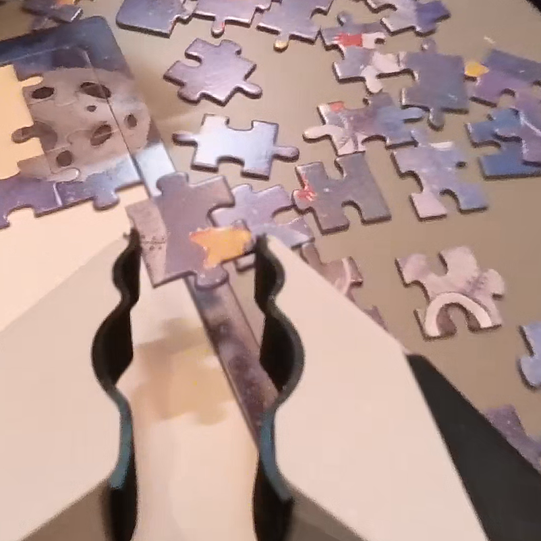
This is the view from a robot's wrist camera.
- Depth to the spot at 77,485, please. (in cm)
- 6.6 centimeters, roughly.
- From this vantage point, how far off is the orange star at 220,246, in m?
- Roughly 0.196 meters from the viewpoint.
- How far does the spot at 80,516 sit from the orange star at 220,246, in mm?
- Approximately 138 millimeters.
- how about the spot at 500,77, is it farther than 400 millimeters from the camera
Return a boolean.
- false
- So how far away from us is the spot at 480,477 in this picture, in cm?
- Its depth is about 7.5 centimeters.
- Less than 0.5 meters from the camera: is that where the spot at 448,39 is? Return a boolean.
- true
